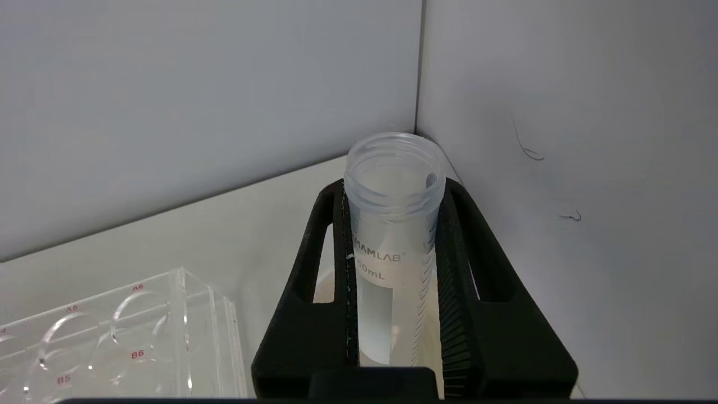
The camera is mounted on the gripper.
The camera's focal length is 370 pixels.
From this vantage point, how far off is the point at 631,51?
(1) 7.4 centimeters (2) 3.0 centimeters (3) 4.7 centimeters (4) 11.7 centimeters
4
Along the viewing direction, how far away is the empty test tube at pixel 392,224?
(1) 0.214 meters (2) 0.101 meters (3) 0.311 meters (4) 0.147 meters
4
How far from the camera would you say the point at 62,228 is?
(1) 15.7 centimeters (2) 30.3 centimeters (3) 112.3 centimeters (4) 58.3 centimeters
2
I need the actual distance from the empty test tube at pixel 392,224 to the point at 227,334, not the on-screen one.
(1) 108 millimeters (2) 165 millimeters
2
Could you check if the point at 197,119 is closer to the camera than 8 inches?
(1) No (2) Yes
1
